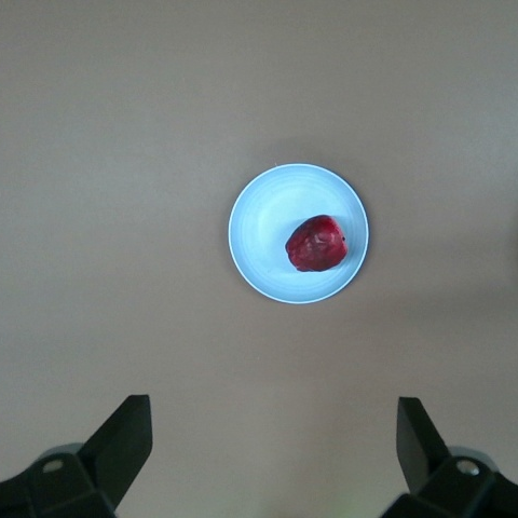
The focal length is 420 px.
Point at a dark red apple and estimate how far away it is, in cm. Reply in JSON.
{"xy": [316, 248], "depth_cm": 56.3}
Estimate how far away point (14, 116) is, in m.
0.60
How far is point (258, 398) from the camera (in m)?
0.66
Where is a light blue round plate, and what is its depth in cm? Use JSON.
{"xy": [290, 193], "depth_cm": 60.5}
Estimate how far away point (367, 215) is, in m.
0.61
